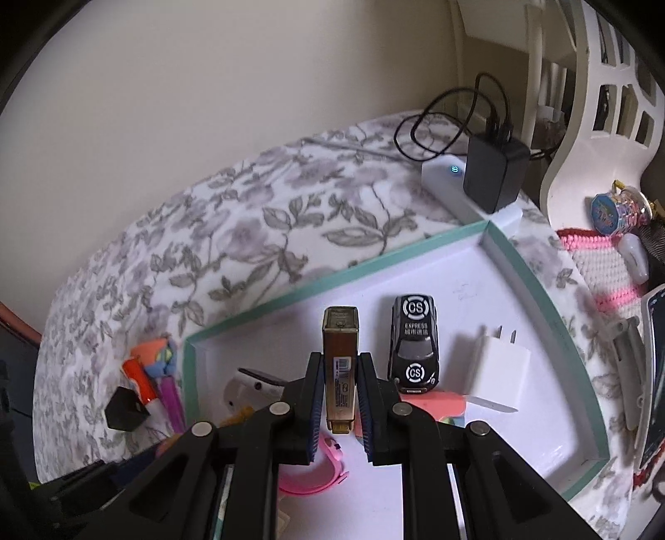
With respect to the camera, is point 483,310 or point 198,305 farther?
point 198,305

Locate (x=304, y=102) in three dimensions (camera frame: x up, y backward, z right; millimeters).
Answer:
(322, -343, -54)

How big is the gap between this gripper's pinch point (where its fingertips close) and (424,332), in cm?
5.8

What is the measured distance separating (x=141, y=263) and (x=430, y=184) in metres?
0.433

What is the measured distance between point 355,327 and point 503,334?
0.133 m

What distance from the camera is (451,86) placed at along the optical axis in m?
0.331

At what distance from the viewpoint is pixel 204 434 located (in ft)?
0.199

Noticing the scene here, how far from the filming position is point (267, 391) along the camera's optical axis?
154 mm

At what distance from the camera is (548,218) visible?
0.680ft

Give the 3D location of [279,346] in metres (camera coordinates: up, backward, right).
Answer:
(-0.044, -0.203, -0.047)

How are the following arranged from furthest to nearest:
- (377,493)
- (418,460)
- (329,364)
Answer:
(377,493), (329,364), (418,460)

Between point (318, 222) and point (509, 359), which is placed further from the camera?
point (318, 222)

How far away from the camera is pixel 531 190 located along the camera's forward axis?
0.771 feet

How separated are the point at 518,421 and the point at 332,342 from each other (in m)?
0.150

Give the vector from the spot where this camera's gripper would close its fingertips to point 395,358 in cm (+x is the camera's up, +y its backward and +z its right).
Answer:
(-0.4, -2.2, 3.4)

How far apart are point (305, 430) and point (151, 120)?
0.526m

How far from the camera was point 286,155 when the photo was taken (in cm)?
35.7

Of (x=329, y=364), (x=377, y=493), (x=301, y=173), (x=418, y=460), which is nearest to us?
(x=418, y=460)

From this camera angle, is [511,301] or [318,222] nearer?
[511,301]

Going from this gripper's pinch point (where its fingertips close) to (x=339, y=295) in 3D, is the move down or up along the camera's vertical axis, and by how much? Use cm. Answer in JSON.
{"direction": "up", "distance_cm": 3.5}

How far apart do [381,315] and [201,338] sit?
6.09 inches

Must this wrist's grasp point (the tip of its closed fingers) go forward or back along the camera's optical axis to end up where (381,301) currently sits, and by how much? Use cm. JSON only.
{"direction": "forward", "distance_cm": 7.3}

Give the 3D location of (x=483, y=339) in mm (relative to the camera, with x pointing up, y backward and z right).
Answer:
(-30, -146, 96)

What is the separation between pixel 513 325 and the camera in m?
0.165

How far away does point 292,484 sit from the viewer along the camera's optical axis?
142 millimetres

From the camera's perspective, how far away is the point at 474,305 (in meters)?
0.181

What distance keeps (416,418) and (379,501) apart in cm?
11.6
